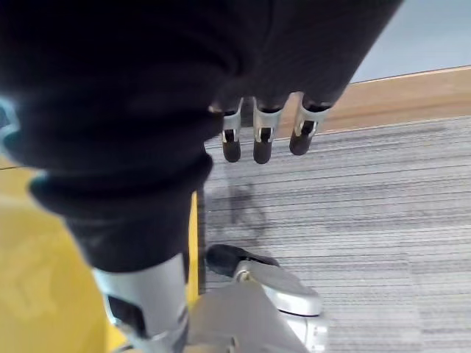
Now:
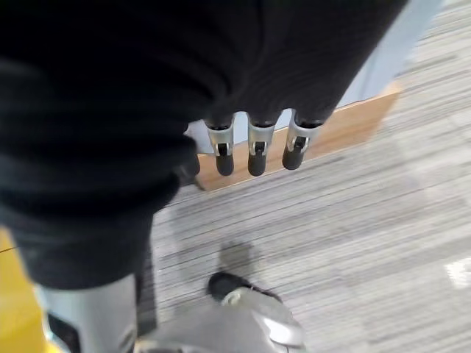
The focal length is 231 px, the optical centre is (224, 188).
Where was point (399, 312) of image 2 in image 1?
[461, 309]
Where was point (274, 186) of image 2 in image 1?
[351, 149]
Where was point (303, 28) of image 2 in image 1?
on the gripper
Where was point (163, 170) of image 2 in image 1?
on the gripper
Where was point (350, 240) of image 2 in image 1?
[429, 225]
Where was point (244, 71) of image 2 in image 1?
on the gripper
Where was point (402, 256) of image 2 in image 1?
out of view
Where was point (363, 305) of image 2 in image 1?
[425, 294]
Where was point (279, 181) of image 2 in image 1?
[358, 144]
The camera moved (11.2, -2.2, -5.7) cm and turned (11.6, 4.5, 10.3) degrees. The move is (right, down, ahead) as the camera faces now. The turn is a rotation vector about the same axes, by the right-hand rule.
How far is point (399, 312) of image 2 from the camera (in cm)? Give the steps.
Same point in image 1: (461, 309)
Lens distortion: too large to triangulate
Depth by eye ≈ 51.4 cm
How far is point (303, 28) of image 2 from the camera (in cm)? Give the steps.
Same point in image 1: it moves with the camera, so can't triangulate
Depth by eye ≈ 6.7 cm
